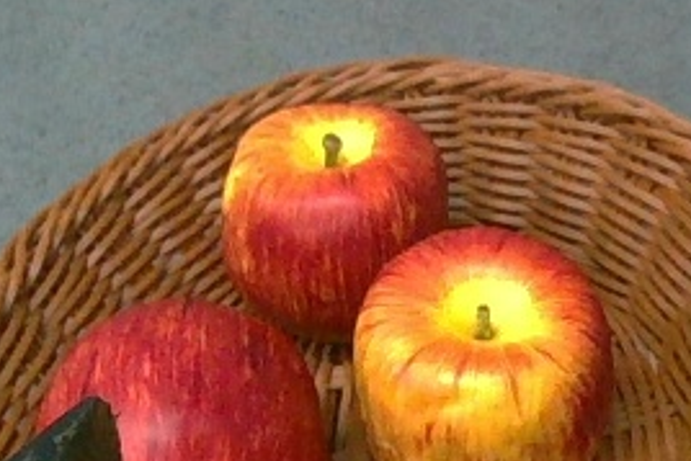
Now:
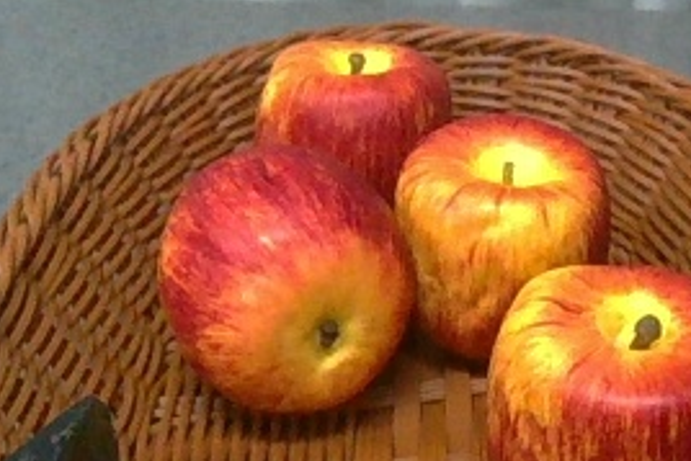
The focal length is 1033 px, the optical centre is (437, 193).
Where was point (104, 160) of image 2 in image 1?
[49, 270]
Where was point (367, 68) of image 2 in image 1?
[342, 156]
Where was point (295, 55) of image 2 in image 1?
[264, 136]
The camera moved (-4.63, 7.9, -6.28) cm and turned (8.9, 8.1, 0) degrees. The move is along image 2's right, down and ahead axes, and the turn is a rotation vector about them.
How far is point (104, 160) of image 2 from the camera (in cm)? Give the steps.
Match in image 1: (49, 270)
Lens distortion: small
Corrected for the turn = (49, 270) rotated by (-8.9, -8.1, 0) degrees = (-141, 446)
Disparity in y = 446 − 160 = 286 px
Pixels from centre = 446 − 193 = 253 px
Depth = (focal length × move down − pixels from centre × move ahead) / disparity = (1033 × 7.9 − 253 × (-6.28)) / 286 = (8160.7 − (-1588.84)) / 286 = 9749.54 / 286 = 34.1 cm
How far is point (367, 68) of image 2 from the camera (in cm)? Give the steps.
Match in image 1: (342, 156)
Lens distortion: small
Corrected for the turn = (342, 156) rotated by (-8.9, -8.1, 0) degrees = (190, 318)
Disparity in y = 318 − 68 = 250 px
Pixels from centre = 318 − 193 = 125 px
Depth = (focal length × move down − pixels from centre × move ahead) / disparity = (1033 × 7.9 − 125 × (-6.28)) / 250 = (8160.7 − (-785)) / 250 = 8945.7 / 250 = 35.8 cm
